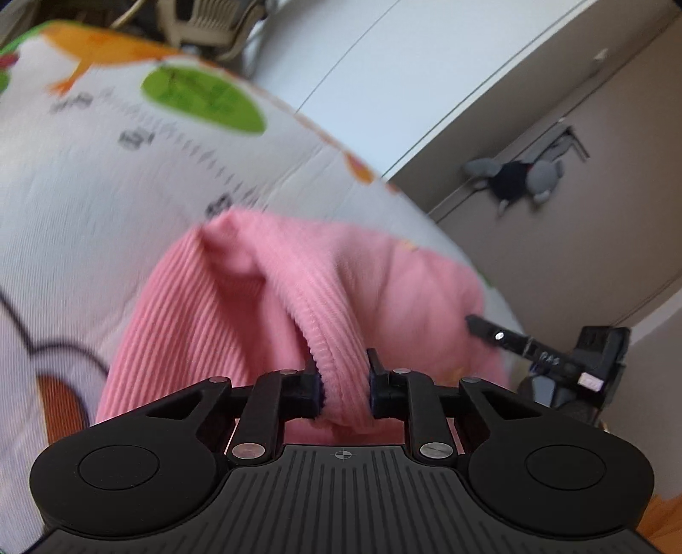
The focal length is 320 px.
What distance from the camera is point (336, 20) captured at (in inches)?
30.12

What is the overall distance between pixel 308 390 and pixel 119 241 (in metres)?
0.139

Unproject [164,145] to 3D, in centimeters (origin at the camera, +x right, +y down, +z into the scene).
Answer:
(-14.3, -11.0, 21.2)

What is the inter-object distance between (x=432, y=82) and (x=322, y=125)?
357 millimetres

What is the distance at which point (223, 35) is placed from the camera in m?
0.752

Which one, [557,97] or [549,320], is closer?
[557,97]

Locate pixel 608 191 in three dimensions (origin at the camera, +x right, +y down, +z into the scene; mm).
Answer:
(987, -334, 836)

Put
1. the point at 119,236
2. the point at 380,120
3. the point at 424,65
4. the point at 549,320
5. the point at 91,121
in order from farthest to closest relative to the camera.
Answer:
the point at 549,320
the point at 380,120
the point at 424,65
the point at 91,121
the point at 119,236

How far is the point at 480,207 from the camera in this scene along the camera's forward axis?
3.751 ft

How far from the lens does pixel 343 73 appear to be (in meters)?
0.800

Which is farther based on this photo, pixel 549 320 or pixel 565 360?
pixel 549 320

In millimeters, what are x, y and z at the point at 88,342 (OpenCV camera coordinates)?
(-119, 29, 113)

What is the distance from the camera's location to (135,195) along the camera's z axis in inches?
6.71

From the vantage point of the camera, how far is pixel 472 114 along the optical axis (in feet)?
2.257

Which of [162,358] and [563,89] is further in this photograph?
[563,89]

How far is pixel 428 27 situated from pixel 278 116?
61.3cm

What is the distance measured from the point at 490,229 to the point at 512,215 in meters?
0.103

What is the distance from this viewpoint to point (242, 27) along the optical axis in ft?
2.617

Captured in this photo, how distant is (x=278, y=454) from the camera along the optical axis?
0.198ft

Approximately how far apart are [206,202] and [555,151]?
1.185m

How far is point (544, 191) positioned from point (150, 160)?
1.100m

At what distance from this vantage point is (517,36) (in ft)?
1.652

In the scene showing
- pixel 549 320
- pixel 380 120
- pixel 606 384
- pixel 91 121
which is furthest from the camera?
pixel 549 320
